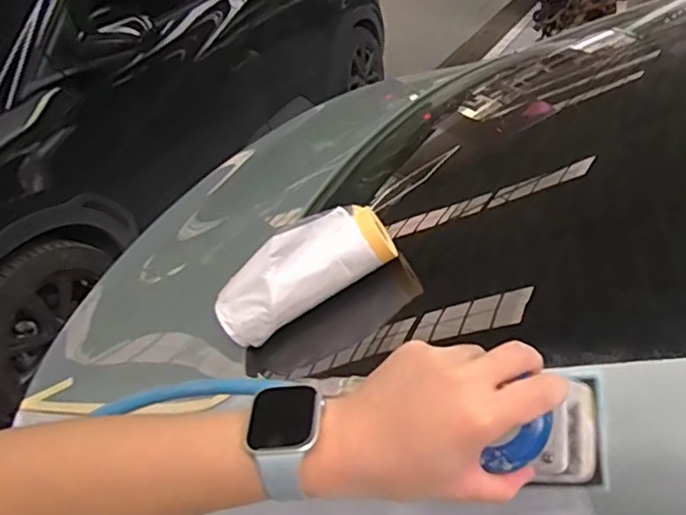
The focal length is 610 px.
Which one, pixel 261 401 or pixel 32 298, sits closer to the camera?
pixel 261 401

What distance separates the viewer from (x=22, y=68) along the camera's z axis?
2.06 m

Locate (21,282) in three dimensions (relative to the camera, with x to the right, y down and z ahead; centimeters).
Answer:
(-91.5, 7.9, 194.1)

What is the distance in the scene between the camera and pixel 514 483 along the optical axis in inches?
13.93

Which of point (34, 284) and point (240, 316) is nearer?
point (240, 316)

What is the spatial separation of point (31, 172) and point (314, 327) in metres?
1.90

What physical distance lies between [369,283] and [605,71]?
39.73 inches

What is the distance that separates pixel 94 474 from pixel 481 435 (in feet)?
0.67

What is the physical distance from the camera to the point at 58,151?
7.569 feet

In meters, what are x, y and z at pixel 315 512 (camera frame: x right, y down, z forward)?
(-0.022, 0.222, 0.529)

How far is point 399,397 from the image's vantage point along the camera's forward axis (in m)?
0.35

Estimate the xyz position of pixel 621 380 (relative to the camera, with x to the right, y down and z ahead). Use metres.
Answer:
(0.195, 0.086, 0.396)

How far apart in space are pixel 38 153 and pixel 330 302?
1872 millimetres

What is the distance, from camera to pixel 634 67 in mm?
1339

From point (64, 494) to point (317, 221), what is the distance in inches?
15.53

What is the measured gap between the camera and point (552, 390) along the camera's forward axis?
1.126ft

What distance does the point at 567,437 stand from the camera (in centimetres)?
39.1

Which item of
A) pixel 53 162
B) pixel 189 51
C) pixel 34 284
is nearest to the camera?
pixel 34 284

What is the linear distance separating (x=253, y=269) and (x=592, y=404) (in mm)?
396

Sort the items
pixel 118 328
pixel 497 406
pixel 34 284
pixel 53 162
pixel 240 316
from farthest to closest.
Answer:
pixel 53 162 > pixel 34 284 > pixel 118 328 > pixel 240 316 > pixel 497 406

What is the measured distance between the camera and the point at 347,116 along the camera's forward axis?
60.52 inches

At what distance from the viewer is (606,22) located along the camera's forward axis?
1340 millimetres

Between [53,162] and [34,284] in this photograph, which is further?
[53,162]
